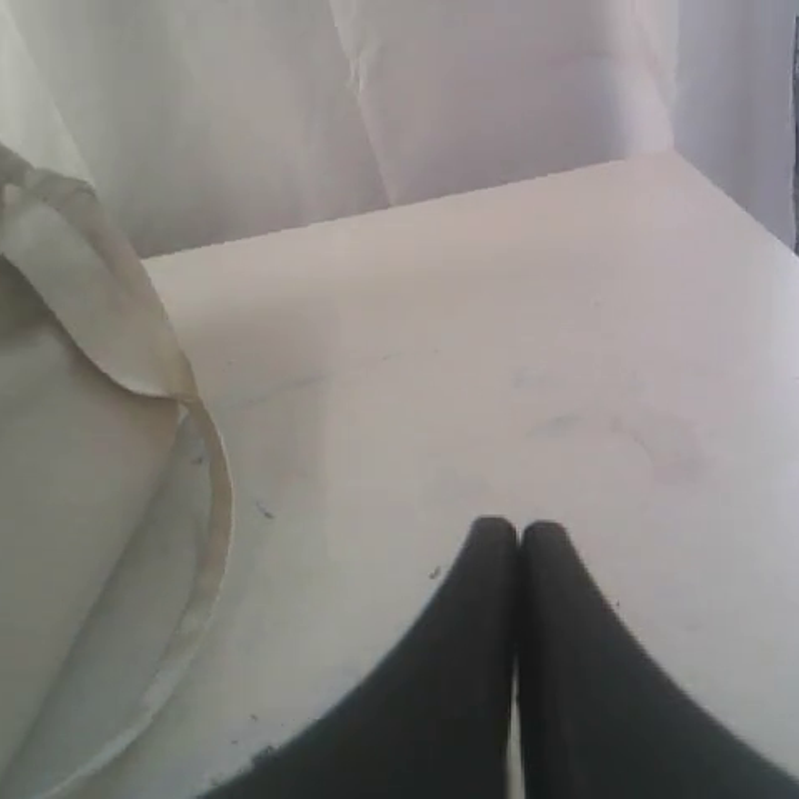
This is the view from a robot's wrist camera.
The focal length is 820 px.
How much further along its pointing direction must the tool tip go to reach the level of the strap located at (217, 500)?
10.6 in
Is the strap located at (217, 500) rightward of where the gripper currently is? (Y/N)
N
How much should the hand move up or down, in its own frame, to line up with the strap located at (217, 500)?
5.5 in down
